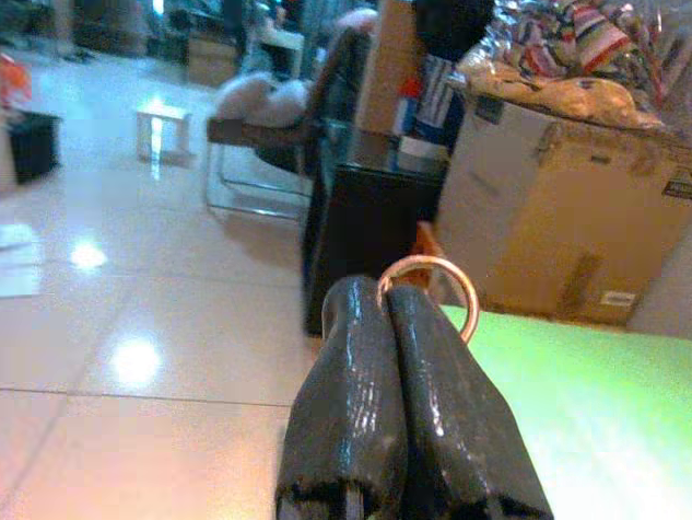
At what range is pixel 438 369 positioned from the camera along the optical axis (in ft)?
0.216

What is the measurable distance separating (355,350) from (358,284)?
2.4cm

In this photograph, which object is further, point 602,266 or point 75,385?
point 75,385

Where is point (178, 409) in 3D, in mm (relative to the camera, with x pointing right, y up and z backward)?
(-370, -333, -958)

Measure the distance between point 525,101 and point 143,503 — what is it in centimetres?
100.4

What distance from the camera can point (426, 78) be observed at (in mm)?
1238

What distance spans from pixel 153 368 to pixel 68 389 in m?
0.177

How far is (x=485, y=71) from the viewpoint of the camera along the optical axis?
0.821 m

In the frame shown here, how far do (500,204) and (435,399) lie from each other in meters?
0.764

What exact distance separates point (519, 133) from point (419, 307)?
2.442ft

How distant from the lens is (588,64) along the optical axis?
2.275 ft

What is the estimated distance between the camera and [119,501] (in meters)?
0.780

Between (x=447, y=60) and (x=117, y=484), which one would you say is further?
(x=447, y=60)

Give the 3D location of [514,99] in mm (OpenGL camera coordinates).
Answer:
(309, 293, -788)

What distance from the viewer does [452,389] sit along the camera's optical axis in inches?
2.48

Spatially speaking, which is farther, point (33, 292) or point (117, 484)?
point (33, 292)

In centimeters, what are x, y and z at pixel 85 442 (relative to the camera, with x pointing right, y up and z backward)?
(-52.0, -36.5, -86.1)

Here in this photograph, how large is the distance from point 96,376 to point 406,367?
112.2cm

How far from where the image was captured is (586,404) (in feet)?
1.517

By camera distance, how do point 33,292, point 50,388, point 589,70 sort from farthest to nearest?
point 33,292, point 50,388, point 589,70

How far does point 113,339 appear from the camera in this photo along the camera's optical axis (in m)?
1.095

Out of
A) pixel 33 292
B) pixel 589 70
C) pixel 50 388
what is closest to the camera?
pixel 589 70

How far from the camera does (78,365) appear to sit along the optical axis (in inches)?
39.76
